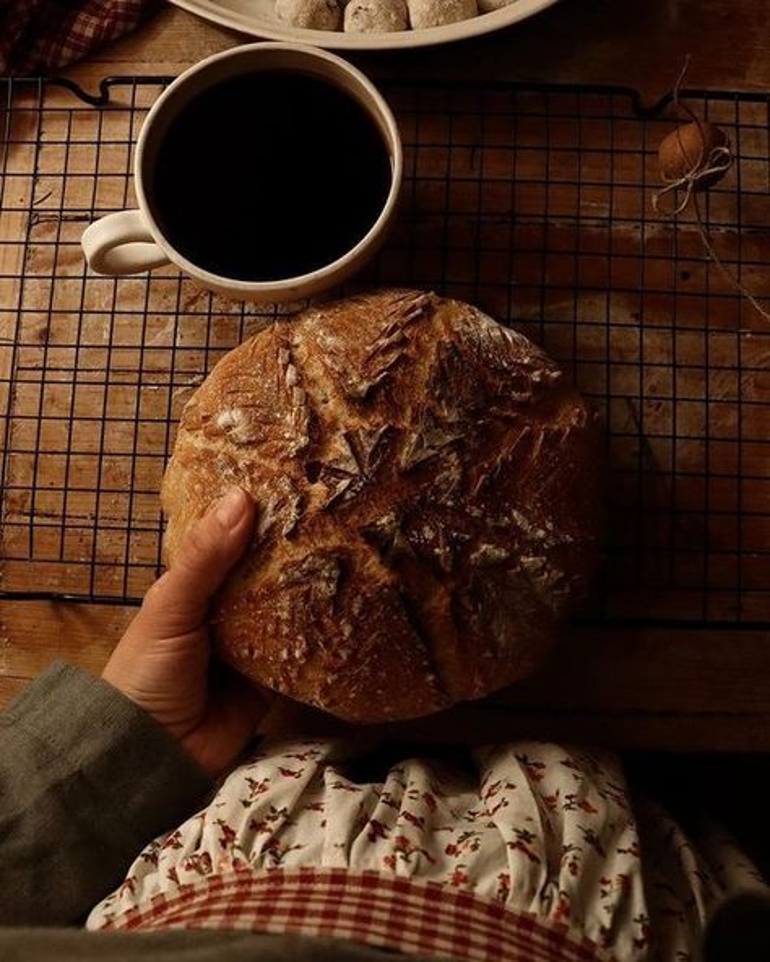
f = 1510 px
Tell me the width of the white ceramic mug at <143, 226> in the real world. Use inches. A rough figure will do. 4in
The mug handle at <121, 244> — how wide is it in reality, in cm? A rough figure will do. 4cm
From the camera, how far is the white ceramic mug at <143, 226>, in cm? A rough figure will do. 63cm
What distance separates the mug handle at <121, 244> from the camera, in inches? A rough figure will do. 25in
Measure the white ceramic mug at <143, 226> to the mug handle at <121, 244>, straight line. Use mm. 13mm
